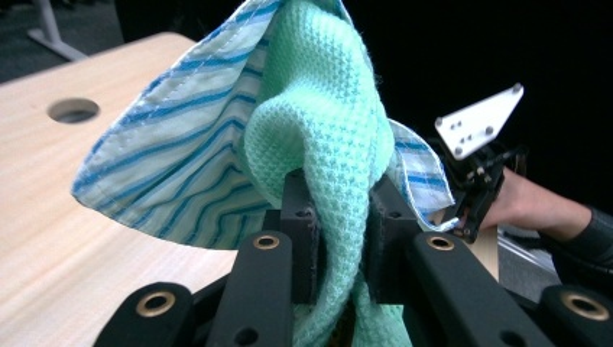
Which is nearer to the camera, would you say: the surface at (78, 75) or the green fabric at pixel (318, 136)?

Out of the surface at (78, 75) and the green fabric at pixel (318, 136), closest to the camera is the green fabric at pixel (318, 136).

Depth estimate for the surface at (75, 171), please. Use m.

The surface at (75, 171) is at a depth of 0.304 m.

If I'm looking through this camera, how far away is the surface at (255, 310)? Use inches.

Along the camera's viewing axis, the surface at (255, 310) is 2.1 in out.

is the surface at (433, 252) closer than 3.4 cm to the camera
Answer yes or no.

no

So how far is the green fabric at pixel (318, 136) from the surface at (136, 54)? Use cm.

A string stretched from the green fabric at pixel (318, 136) to the surface at (136, 54) would measure 49.3 cm.

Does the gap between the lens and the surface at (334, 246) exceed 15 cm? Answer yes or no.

no

